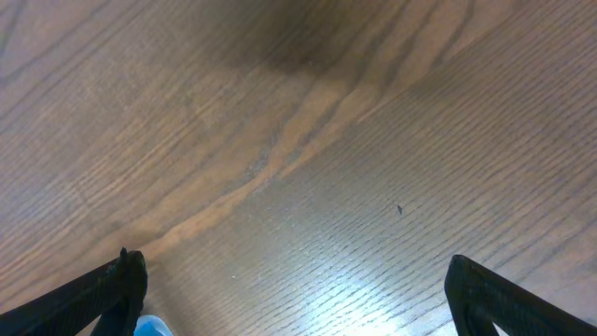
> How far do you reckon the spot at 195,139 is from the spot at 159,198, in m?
roughly 0.064 m
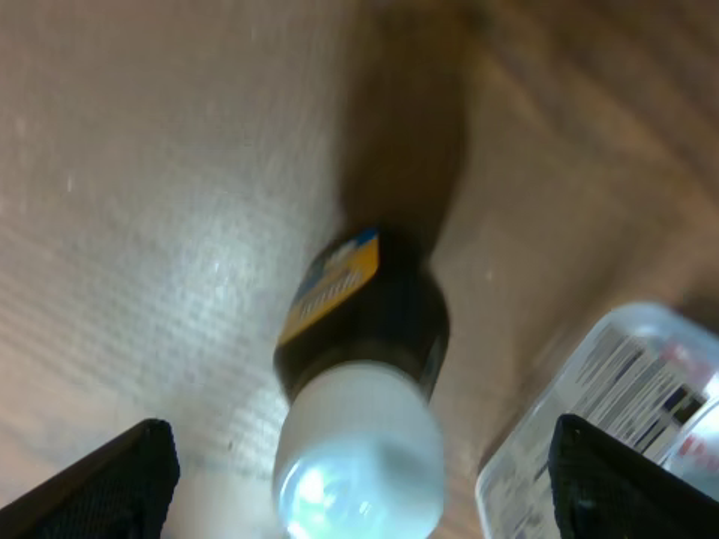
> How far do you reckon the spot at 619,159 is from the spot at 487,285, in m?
roughly 0.063 m
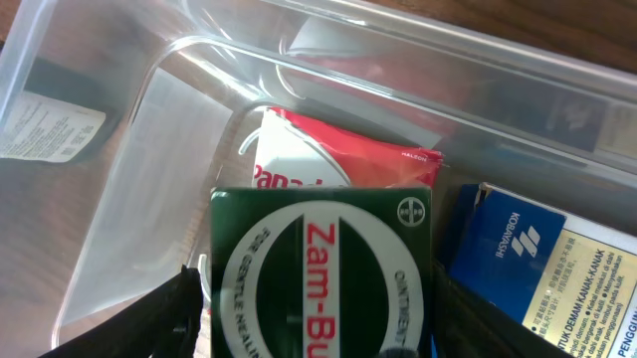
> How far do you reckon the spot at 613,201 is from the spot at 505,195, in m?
roughly 0.057 m
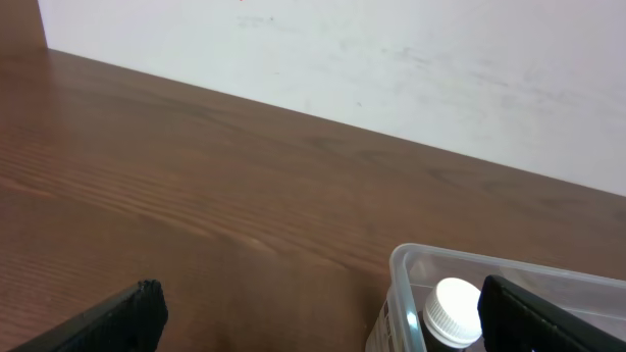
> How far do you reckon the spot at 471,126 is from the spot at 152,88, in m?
roughly 0.554 m
